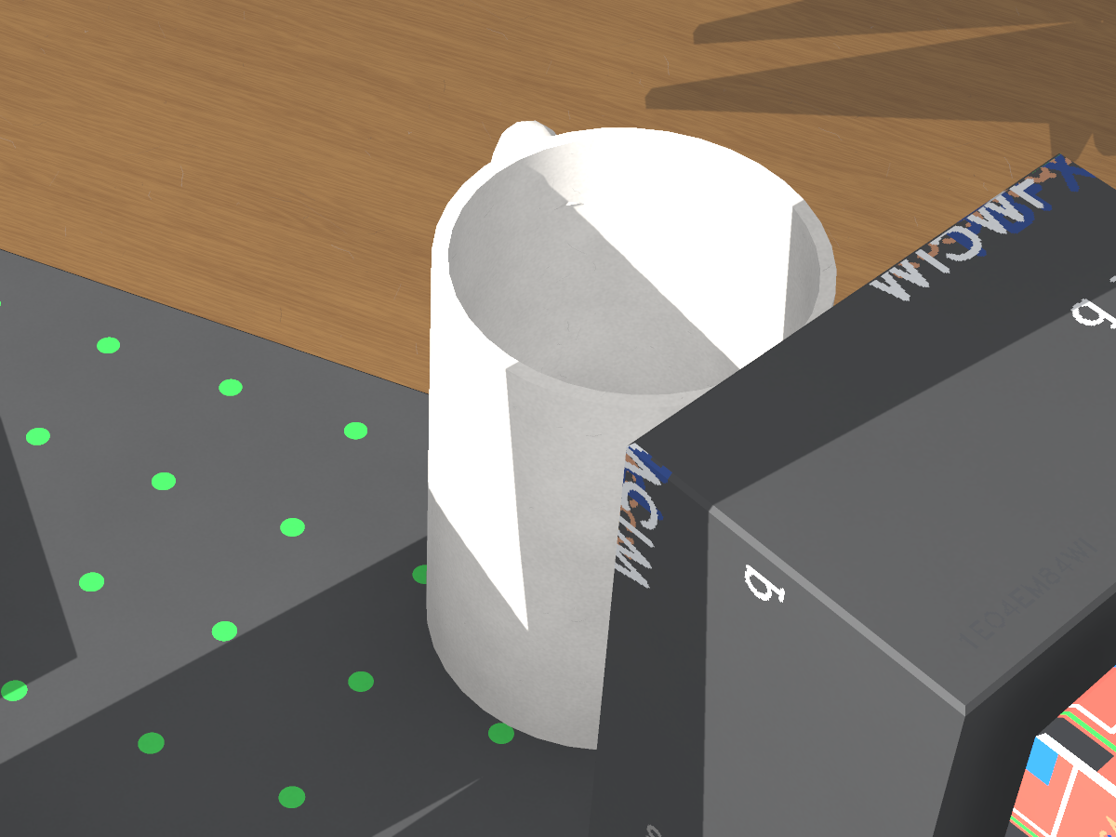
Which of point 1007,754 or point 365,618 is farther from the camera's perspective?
point 365,618

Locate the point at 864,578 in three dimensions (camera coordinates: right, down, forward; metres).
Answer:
(0.041, 0.021, 0.344)

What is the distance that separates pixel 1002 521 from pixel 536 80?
1.460 metres

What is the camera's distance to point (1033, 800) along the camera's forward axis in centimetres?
33.8

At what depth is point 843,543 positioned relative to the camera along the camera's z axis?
13.70 inches

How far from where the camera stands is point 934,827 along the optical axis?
0.348 m

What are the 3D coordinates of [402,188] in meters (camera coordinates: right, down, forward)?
(-0.103, -0.153, 1.706)

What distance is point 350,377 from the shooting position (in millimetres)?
591

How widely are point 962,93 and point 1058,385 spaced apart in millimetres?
1463

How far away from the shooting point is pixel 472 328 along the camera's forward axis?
0.460m

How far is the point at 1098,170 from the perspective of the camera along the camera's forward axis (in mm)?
1752

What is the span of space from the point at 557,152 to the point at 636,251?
3.3 cm

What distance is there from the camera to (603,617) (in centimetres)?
49.1

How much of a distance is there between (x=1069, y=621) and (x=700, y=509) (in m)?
0.052

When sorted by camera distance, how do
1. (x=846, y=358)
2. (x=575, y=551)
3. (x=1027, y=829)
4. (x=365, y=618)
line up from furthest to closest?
(x=365, y=618) → (x=575, y=551) → (x=846, y=358) → (x=1027, y=829)

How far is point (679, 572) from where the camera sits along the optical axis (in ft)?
1.199

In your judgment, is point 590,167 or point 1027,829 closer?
point 1027,829
